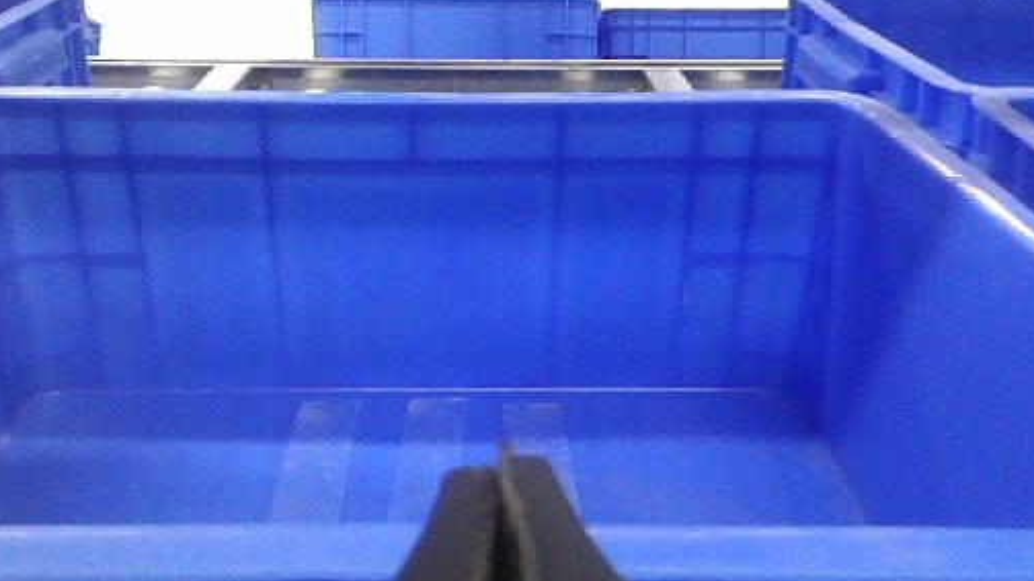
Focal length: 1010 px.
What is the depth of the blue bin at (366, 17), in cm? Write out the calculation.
Physical size ≈ 42.3 cm
Edge pixels: (314, 17), (595, 19)
Apparent size = √((595 − 314)² + (19 − 17)²) = 281 px
Depth = focal length × physical size / apparent size = 1010 × 42.3 / 281 = 152.0 cm
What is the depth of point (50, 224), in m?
0.490
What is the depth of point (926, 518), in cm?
38.5
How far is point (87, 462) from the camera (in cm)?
47.3
